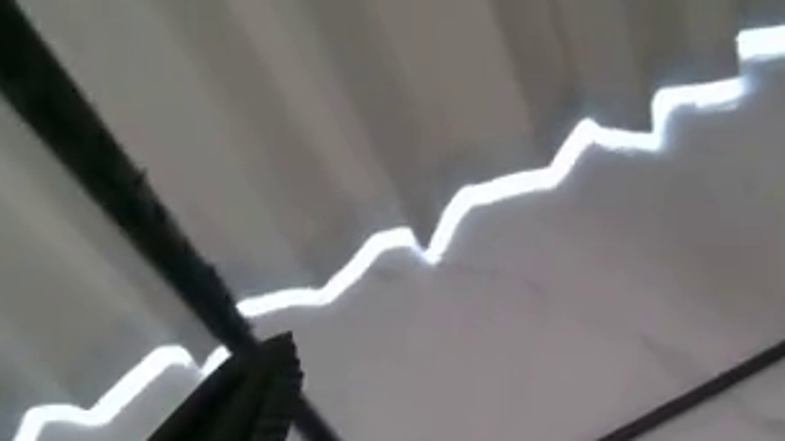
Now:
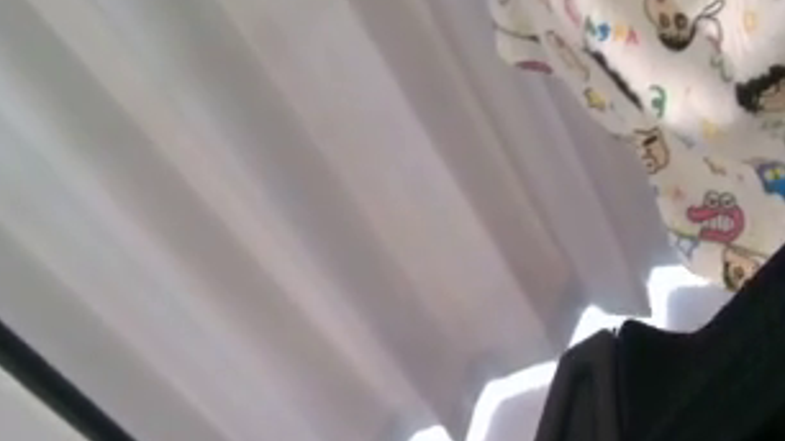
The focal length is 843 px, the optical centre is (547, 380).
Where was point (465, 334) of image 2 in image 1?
[444, 124]
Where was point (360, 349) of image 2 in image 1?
[322, 116]
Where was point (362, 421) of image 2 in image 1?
[319, 209]
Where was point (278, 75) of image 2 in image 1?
out of view
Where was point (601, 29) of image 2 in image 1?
out of view
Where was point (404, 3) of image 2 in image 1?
out of view
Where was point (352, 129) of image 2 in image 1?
out of view
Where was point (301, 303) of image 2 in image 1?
[258, 38]
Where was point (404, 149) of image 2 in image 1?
out of view
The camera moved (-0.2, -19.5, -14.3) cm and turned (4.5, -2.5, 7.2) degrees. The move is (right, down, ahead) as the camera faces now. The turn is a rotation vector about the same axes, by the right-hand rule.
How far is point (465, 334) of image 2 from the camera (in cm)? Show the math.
Same point in image 1: (444, 124)
Lens distortion: small
With the camera's turn undone = (444, 124) rotated by (-4.5, 2.5, -7.2) degrees = (456, 208)
Shift in y = 208 - 334 = -126 px
Pixels from centre = 208 - 380 = -172 px
Depth = (focal length * move down - pixels from centre * move ahead) / shift = (843 * (-19.5) - (-172) * (-14.3)) / (-126) = (-16438.5 - 2459.6) / (-126) = -18898.1 / (-126) = 150.0 cm
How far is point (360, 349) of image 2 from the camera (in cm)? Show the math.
Same point in image 1: (322, 116)
Lens distortion: small
With the camera's turn undone = (322, 116) rotated by (-4.5, 2.5, -7.2) degrees = (339, 216)
Shift in y = 216 - 349 = -133 px
Pixels from centre = 216 - 380 = -164 px
Depth = (focal length * move down - pixels from centre * move ahead) / shift = (843 * (-19.5) - (-164) * (-14.3)) / (-133) = (-16438.5 - 2345.2) / (-133) = -18783.7 / (-133) = 141.2 cm
